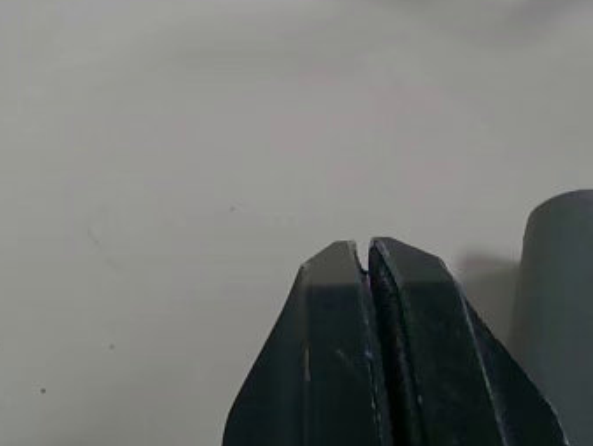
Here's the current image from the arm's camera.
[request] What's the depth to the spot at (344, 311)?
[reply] 73 mm
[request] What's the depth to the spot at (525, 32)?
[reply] 286 mm
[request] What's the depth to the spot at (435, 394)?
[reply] 64 mm
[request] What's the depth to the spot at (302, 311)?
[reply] 73 mm
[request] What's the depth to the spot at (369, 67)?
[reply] 268 mm
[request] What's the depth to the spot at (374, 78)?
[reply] 263 mm
